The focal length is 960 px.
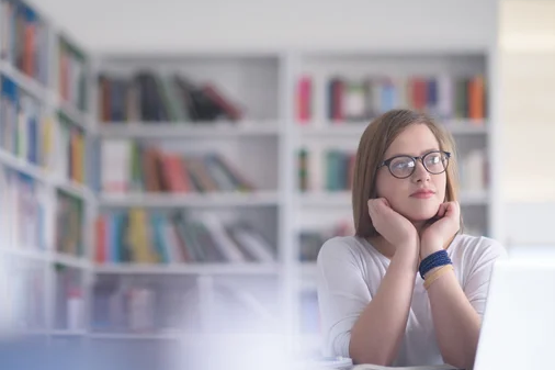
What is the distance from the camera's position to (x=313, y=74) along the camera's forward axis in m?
5.38

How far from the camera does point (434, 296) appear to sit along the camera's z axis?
147 centimetres

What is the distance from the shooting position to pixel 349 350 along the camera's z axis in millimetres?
1522

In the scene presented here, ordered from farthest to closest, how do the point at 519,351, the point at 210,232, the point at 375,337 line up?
the point at 210,232, the point at 375,337, the point at 519,351

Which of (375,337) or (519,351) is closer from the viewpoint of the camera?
(519,351)

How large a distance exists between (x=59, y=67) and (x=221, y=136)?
102 centimetres

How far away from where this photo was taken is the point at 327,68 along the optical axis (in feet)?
17.7

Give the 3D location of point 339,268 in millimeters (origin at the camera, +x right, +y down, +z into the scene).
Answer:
(107, 144, 1656)

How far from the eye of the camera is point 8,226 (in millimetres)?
4025

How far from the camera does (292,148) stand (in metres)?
5.09

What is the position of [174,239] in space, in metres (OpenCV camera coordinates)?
(-0.54, 0.29, 5.09)

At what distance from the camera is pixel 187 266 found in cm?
507

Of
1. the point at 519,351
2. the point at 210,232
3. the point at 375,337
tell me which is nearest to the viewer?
the point at 519,351

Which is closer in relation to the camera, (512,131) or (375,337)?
(375,337)

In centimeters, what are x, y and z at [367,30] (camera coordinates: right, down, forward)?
(52, -88, 550)

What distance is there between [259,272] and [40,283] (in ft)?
4.07

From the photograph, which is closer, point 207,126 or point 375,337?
point 375,337

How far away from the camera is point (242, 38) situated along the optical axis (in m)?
5.50

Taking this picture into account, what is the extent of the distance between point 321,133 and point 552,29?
1.53 meters

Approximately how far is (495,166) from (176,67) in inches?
72.0

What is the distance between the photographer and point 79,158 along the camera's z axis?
4.98 metres

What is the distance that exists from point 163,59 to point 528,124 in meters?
2.10

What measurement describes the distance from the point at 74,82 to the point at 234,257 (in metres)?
1.23
